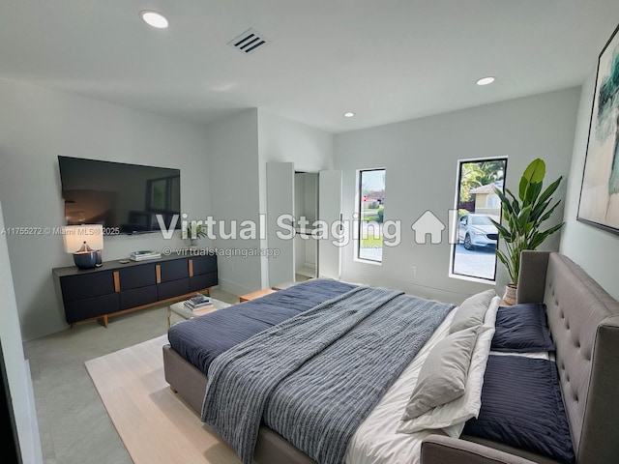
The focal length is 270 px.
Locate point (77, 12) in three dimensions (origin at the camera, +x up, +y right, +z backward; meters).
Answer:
(1.46, -1.53, -1.80)

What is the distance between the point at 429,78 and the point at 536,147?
161cm

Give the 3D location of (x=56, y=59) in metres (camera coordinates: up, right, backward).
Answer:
(1.50, -2.20, -2.36)

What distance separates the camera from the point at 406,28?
6.39 ft

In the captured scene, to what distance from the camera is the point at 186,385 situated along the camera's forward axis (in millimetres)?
1874

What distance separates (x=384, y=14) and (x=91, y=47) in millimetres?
2290

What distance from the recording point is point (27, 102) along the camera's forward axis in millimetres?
2873

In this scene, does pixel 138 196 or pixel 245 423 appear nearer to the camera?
pixel 245 423

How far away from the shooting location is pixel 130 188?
3.62m

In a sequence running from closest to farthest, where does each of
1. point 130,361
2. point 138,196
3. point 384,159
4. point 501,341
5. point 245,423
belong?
point 245,423
point 501,341
point 130,361
point 138,196
point 384,159

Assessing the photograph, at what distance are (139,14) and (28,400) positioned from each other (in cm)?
271

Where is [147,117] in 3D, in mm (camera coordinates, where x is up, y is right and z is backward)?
(1595, -2254, -3775)

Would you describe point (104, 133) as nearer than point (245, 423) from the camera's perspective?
No

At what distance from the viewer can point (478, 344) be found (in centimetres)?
150

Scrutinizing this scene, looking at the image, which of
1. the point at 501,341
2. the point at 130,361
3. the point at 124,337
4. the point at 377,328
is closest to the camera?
the point at 501,341

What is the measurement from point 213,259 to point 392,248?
287 centimetres

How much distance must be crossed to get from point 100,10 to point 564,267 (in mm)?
3386

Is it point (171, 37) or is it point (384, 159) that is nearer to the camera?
point (171, 37)

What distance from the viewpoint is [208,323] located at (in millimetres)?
2051

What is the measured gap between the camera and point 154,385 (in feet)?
7.23

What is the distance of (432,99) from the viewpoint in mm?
3252

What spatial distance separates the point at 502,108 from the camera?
334 cm

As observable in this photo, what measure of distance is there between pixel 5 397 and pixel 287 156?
4.01 m
